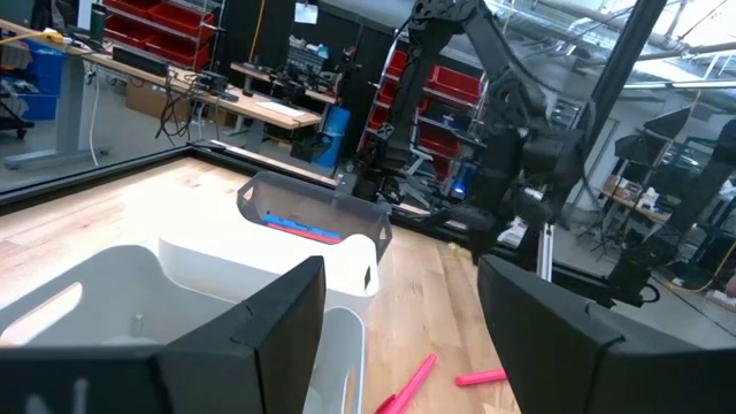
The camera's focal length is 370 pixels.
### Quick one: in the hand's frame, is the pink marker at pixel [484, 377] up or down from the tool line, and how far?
down: 9.6 inches

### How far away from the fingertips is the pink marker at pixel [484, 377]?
13.4 inches

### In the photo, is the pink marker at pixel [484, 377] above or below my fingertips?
below

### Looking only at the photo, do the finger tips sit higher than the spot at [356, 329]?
yes

